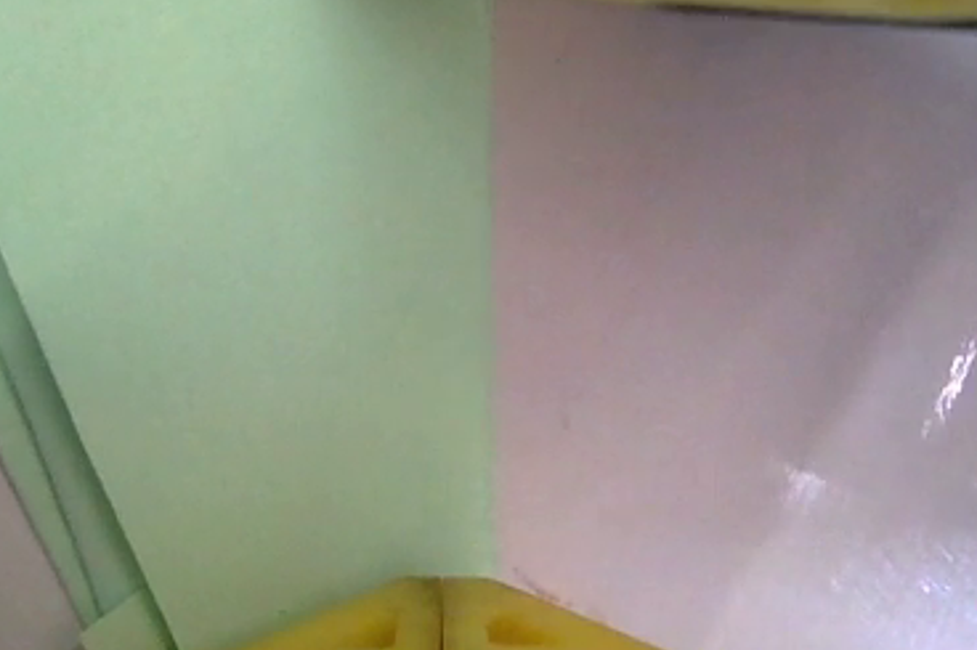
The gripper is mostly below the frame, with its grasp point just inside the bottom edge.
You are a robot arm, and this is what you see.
Seen from my wrist camera, is the flat paper at (240, 279) above or below my line, and how far, in millimeters? A rough figure will do.
Answer:
34 up
